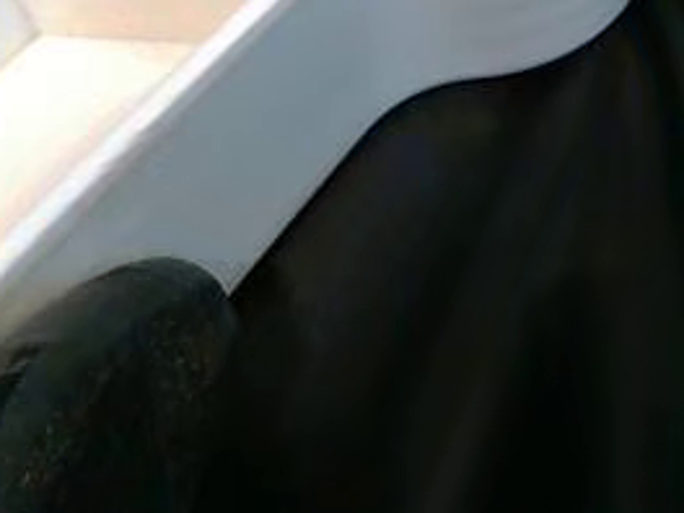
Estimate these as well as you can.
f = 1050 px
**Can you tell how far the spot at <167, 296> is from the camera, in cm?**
I'd say 8.9 cm.

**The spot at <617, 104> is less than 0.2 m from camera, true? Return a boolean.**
True

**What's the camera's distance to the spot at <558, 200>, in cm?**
13.8 cm, roughly.

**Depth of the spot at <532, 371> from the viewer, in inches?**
I'd estimate 4.9 in.

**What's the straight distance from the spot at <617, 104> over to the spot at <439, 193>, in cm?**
Roughly 3.0 cm in a straight line.

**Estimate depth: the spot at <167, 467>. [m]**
The camera is 0.085 m from the spot at <167, 467>.

